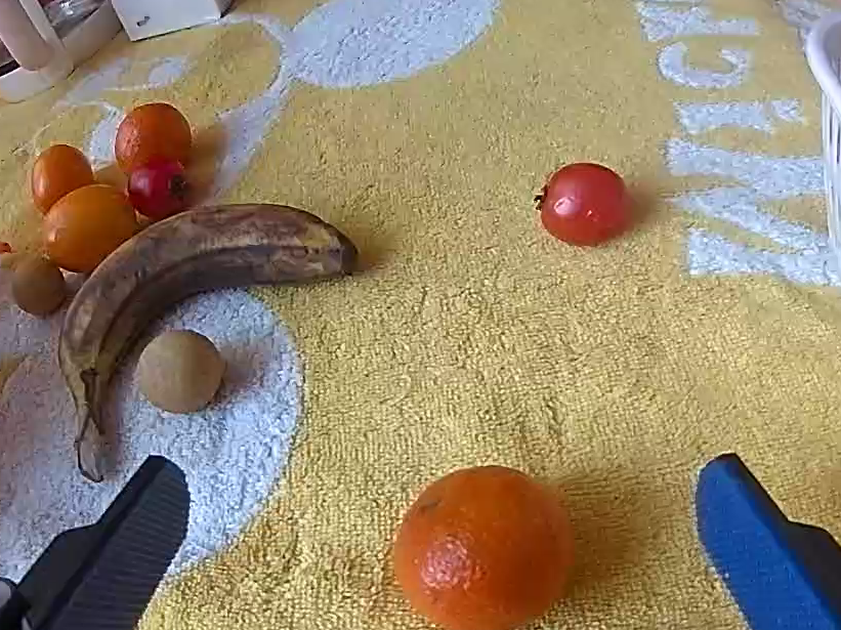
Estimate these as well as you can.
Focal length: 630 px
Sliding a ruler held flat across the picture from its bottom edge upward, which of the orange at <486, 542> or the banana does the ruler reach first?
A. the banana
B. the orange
B
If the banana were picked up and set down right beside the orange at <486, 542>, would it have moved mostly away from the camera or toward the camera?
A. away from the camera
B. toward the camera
B
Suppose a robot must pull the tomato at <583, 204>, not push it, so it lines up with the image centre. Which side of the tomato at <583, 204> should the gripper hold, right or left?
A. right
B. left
B
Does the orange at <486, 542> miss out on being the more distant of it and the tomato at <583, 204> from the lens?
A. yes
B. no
A
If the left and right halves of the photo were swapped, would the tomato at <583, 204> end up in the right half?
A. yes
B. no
B
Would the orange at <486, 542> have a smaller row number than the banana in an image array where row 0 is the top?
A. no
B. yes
A
